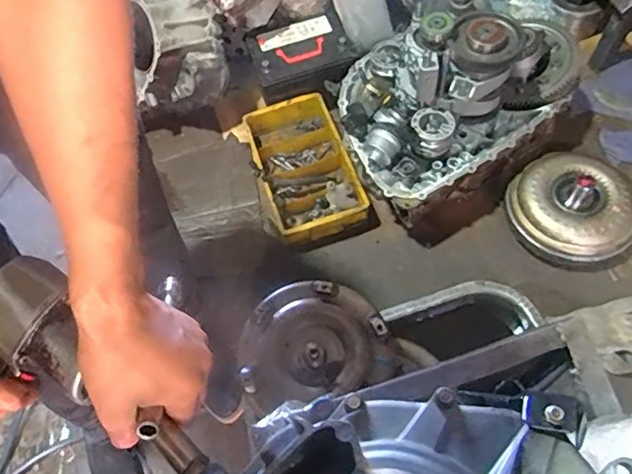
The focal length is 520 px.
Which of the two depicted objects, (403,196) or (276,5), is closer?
(403,196)

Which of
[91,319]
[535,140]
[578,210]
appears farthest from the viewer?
[535,140]

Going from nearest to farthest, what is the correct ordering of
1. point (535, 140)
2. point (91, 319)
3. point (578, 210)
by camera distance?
1. point (91, 319)
2. point (578, 210)
3. point (535, 140)

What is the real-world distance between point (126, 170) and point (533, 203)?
0.952m

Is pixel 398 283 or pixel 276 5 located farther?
pixel 276 5

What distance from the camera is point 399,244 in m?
1.163

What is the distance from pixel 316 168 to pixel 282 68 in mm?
251

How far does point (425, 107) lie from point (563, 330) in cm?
55.9

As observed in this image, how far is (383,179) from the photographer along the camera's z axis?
104.7cm

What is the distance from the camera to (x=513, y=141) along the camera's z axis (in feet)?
3.544

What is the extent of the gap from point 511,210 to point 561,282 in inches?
7.00

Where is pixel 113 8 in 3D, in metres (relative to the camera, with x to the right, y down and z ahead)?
(-0.117, -0.132, 0.299)

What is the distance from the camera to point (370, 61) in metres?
1.163

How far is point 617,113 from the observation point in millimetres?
1323

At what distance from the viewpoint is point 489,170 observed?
1.251 meters

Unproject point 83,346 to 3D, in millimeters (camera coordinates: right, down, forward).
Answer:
(-154, 73, 342)

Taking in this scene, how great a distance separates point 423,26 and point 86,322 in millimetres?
840

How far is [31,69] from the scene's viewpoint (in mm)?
304

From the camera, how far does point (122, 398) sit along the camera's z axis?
0.344m

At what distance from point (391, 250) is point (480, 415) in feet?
2.373

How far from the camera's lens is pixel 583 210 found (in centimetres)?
109.0

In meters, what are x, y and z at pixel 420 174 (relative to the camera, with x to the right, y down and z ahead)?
(0.209, -0.126, 1.062)
